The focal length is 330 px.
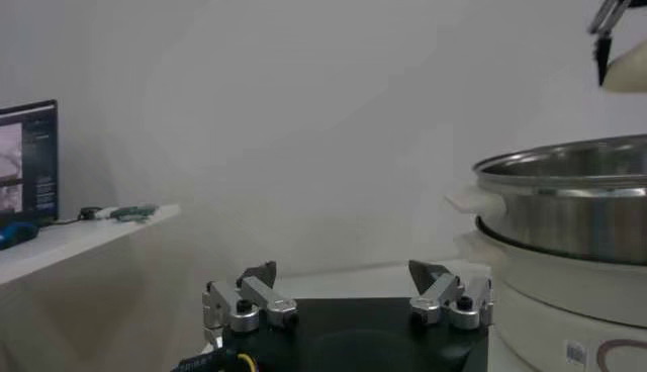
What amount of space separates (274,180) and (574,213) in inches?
21.47

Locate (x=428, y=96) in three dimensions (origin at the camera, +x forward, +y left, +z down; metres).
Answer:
(0.643, -0.197, -0.180)

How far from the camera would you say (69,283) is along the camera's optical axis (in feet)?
2.737

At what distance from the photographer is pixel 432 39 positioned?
62.6cm

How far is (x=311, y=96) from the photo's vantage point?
0.675m

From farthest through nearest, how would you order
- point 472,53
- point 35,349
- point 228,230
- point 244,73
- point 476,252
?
point 35,349, point 228,230, point 244,73, point 472,53, point 476,252

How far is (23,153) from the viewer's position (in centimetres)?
67.0

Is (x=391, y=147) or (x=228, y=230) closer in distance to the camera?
(x=391, y=147)

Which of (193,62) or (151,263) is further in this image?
(151,263)

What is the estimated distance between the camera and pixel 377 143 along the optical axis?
2.203ft

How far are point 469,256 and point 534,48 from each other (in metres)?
0.459

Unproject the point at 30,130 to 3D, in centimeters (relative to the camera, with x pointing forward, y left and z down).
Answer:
(67.2, 60.5, -11.9)

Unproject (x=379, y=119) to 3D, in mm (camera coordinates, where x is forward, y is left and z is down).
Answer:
(664, -106, -138)

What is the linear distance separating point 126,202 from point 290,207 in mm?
395

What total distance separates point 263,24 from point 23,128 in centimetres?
53.6

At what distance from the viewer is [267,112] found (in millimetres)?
693

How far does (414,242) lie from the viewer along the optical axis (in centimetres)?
69.7

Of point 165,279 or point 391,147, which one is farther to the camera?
point 165,279

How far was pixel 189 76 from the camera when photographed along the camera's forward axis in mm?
705

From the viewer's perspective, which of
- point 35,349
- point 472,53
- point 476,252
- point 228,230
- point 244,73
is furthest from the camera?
point 35,349

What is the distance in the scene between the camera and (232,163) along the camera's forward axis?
28.45 inches

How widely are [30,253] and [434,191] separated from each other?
643 millimetres

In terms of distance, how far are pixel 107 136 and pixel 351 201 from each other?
576mm
